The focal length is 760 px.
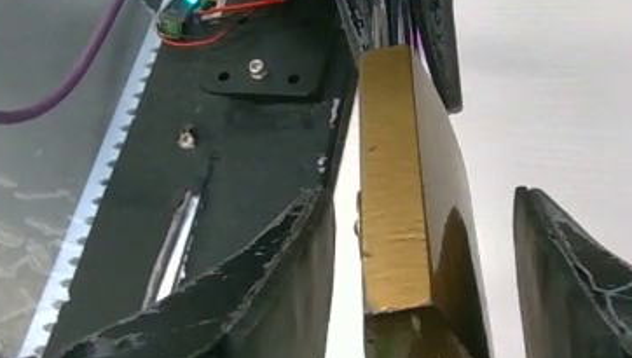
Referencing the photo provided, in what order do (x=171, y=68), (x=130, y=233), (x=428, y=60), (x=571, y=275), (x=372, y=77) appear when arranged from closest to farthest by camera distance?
(x=571, y=275) → (x=372, y=77) → (x=428, y=60) → (x=130, y=233) → (x=171, y=68)

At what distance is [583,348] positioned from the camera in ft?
0.25

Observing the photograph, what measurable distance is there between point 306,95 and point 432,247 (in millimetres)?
308

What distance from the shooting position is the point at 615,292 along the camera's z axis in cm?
8.9

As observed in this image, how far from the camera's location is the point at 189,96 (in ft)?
1.41

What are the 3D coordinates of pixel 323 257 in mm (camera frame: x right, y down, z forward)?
(2, 13, 131)

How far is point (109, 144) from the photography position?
0.43m

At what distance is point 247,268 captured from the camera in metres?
0.10

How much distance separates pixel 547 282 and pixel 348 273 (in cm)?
26.2

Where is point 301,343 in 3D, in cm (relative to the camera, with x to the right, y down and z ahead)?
(-0.1, 2.2, 10.5)

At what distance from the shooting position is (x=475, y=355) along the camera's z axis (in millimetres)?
105

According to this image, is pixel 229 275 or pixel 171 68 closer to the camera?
pixel 229 275

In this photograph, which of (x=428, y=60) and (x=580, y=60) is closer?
(x=428, y=60)

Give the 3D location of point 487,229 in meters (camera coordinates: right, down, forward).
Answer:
(0.081, 0.024, 0.350)

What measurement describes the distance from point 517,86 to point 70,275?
0.24 meters

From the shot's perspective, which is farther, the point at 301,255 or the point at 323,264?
the point at 323,264

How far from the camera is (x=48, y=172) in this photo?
43.1cm

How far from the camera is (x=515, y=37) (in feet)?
1.30

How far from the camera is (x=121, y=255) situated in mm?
393

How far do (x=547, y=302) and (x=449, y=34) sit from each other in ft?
0.26

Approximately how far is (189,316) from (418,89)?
0.166 feet

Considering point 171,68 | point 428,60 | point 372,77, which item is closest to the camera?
point 372,77

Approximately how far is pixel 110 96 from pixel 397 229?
37.2cm
